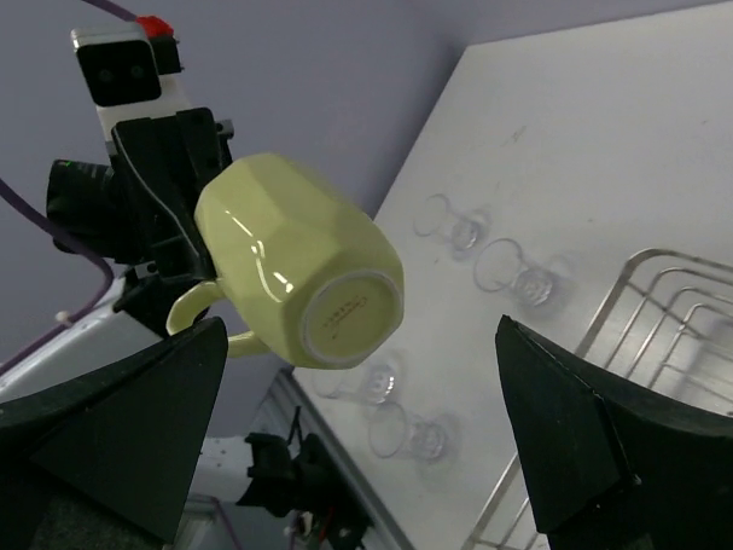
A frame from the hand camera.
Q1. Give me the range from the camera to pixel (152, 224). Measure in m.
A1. approx. 0.283 metres

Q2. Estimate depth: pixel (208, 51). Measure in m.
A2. approx. 0.733 metres

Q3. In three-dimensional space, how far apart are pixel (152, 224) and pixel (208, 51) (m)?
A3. approx. 0.563 metres

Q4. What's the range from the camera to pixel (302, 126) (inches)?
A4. approx. 32.7 inches

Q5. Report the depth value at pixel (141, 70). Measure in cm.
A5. approx. 29.5 centimetres

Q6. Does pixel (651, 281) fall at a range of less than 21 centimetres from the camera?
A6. nope

